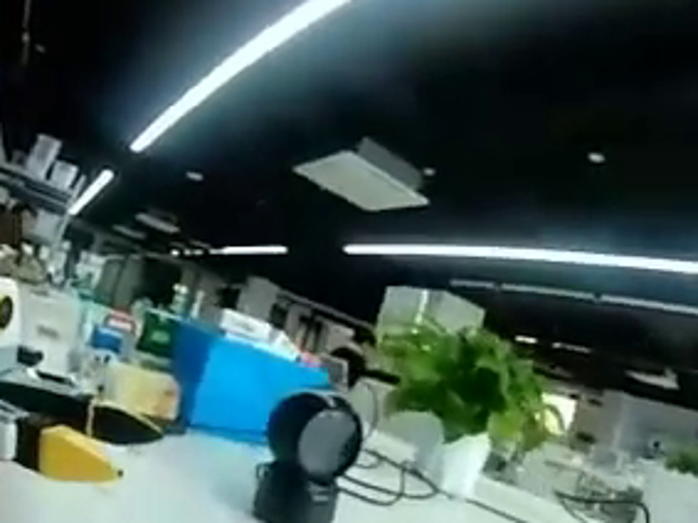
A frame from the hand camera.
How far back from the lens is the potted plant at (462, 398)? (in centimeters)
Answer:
88.8 cm
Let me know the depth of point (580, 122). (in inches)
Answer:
115.4 in
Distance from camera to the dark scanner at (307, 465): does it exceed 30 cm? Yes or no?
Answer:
Yes
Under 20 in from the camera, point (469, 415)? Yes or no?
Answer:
No
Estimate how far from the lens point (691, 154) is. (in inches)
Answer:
104.3 in
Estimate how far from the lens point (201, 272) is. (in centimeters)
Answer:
630.6 cm
